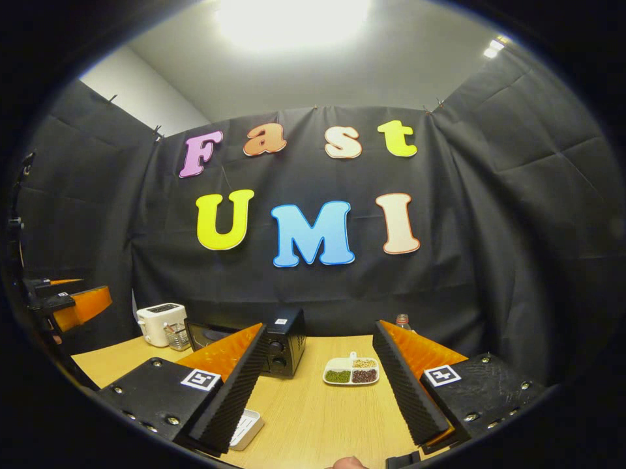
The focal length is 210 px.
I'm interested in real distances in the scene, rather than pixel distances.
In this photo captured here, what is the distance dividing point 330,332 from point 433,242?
597 millimetres

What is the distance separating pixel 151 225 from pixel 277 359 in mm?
1059

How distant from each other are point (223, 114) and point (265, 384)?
322.0 centimetres

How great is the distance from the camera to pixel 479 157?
2.138 feet

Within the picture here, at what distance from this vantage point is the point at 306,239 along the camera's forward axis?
839mm

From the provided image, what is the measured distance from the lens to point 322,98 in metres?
2.066

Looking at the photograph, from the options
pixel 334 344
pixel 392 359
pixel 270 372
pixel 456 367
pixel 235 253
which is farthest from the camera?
pixel 235 253

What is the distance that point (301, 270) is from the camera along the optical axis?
2.687ft

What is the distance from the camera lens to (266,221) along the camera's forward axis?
0.881m

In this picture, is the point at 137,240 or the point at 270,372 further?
the point at 137,240

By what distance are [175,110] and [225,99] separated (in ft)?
2.225

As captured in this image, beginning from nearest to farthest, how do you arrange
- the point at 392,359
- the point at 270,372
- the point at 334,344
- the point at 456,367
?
the point at 456,367, the point at 392,359, the point at 270,372, the point at 334,344

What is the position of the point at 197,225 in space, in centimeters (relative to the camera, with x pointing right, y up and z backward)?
(-56.4, 5.5, -91.5)

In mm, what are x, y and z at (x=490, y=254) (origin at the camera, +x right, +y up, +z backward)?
(697, -83, -598)

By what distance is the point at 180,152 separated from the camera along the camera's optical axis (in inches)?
39.22

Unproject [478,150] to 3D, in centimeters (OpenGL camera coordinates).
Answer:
(74.2, 43.7, -64.9)

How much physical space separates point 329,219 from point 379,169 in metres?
0.361

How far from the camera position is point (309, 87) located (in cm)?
188.9

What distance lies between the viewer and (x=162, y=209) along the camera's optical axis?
3.104 feet

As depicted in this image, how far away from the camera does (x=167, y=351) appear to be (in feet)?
1.686

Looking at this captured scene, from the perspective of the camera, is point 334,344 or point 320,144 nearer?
point 334,344

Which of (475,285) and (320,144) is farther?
(320,144)

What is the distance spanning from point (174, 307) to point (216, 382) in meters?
0.895
